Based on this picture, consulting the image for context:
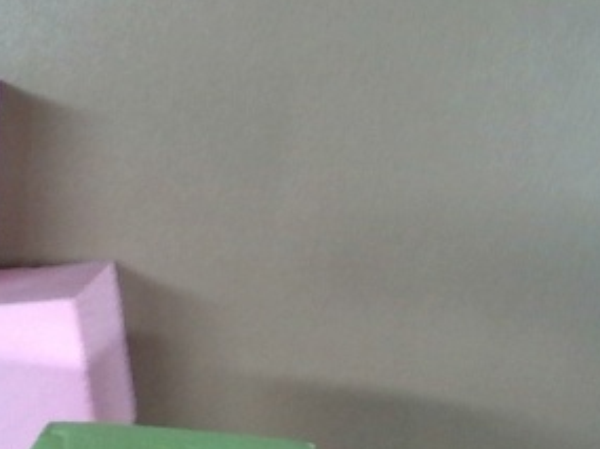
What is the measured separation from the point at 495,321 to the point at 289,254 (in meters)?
0.07

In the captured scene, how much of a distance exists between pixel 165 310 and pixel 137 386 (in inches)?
1.20

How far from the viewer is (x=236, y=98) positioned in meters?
0.28

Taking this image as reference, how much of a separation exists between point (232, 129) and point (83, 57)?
0.06 meters

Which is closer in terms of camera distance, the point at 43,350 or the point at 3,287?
the point at 43,350

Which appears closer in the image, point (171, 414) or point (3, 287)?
point (3, 287)

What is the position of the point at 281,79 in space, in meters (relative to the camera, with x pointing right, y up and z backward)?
(-0.007, 0.046, -0.275)

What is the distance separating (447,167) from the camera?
0.918 ft

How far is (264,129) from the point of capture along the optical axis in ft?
0.91

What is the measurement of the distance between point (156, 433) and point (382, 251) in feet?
0.43

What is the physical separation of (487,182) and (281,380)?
0.316 ft

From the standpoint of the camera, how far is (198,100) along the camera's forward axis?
0.28 meters

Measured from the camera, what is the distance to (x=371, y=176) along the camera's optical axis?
28.0 cm

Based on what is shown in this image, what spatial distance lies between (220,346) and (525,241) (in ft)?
0.36

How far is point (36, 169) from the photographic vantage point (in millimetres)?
278

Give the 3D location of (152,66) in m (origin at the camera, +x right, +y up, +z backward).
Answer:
(-0.049, 0.052, -0.274)

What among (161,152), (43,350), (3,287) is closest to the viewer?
(43,350)

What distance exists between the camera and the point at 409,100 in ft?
0.91

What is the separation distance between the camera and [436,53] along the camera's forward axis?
0.902 ft

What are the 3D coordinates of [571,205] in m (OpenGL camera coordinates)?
(0.088, 0.005, -0.282)

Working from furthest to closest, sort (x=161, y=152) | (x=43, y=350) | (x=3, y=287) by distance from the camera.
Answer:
(x=161, y=152)
(x=3, y=287)
(x=43, y=350)

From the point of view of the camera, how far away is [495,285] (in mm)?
285

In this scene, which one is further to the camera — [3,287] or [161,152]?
[161,152]
